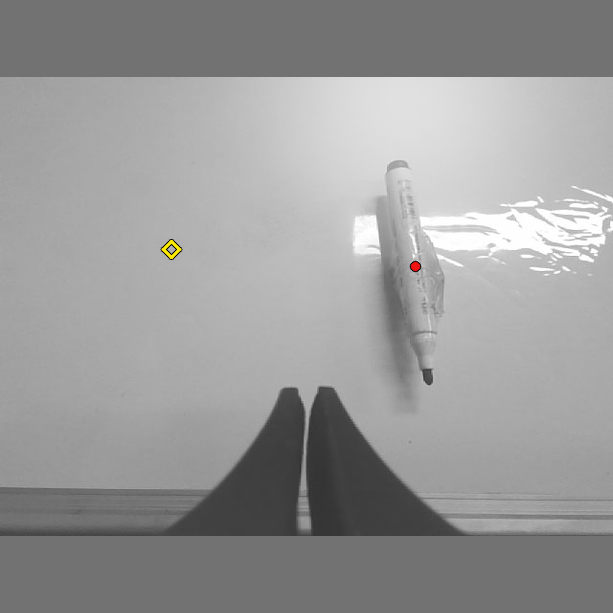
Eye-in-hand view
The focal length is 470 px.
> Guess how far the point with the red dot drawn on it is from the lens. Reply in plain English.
The camera's distance to the point with the red dot drawn on it comes out to 0.253 m.
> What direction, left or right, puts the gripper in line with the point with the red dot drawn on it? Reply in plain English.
The point with the red dot drawn on it lies to the gripper's right.
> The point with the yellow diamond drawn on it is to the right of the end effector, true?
No.
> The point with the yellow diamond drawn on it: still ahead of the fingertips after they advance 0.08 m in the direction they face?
Yes.
